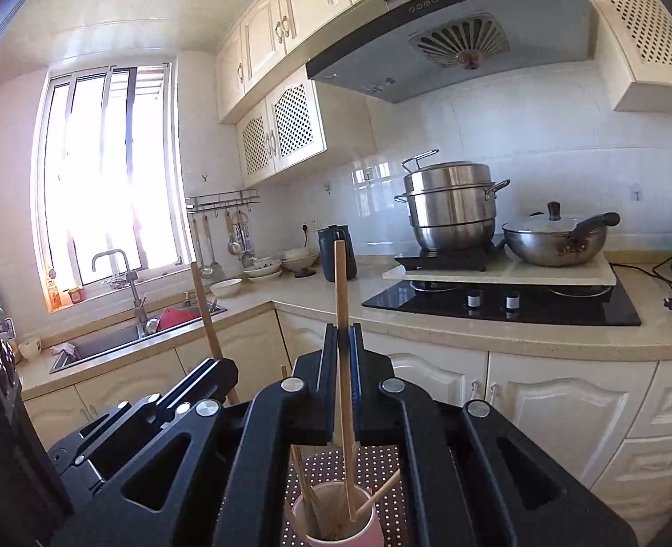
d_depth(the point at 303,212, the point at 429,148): 0.63 m.
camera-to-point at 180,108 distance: 1.13 m.
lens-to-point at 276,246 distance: 1.66 m.
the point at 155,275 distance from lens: 1.18 m.
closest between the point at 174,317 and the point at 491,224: The point at 491,224.
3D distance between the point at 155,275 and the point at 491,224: 1.46 m.
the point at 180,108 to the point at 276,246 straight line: 1.03 m.
